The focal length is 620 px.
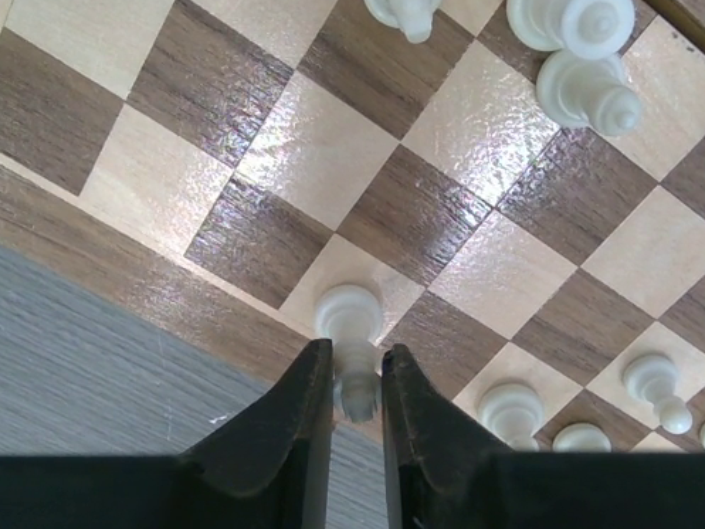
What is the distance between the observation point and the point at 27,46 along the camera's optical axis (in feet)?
0.475

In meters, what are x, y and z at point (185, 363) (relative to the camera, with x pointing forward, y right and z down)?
(0.216, -0.059, 0.035)

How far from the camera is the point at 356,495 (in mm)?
243

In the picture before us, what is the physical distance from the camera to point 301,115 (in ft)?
0.495

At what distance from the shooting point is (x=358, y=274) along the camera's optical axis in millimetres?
171

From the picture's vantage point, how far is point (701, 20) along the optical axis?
139mm

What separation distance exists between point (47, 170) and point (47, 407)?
10.8 centimetres

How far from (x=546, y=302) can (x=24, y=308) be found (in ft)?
0.554

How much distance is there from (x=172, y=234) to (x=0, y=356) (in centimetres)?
9.9

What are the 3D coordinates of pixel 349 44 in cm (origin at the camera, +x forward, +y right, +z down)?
(14.3, -0.1, -5.1)

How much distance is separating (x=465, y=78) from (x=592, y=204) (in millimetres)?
48

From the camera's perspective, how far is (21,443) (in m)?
0.235

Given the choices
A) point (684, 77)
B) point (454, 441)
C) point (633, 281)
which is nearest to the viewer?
point (454, 441)

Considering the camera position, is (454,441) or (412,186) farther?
(412,186)

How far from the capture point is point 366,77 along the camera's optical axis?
0.146m

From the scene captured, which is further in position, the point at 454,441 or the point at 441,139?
the point at 441,139

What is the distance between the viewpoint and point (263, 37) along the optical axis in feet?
0.468

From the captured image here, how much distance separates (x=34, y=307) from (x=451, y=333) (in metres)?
0.139

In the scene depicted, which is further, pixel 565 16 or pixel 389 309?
pixel 389 309

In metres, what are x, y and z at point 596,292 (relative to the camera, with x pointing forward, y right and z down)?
(0.171, 0.069, 0.008)

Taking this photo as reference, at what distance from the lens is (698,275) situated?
0.167 metres

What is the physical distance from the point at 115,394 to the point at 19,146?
0.102m

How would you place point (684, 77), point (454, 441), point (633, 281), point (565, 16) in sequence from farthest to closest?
1. point (633, 281)
2. point (684, 77)
3. point (565, 16)
4. point (454, 441)
